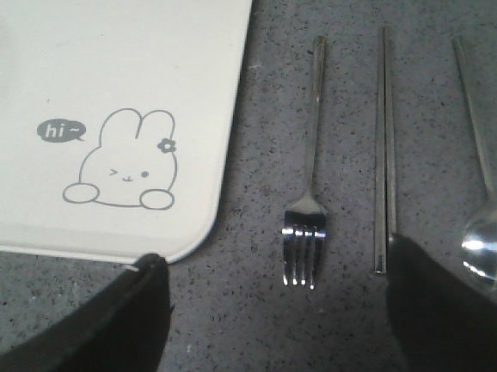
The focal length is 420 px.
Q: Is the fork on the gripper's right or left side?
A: right
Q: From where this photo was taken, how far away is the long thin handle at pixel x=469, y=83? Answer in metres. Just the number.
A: 0.298
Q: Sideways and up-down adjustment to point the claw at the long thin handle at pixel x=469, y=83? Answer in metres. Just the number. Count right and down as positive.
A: 0.133, -0.019
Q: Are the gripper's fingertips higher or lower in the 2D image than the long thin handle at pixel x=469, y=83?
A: lower
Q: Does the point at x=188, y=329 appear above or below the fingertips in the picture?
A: below
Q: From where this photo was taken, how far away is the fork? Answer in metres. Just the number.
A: 0.247
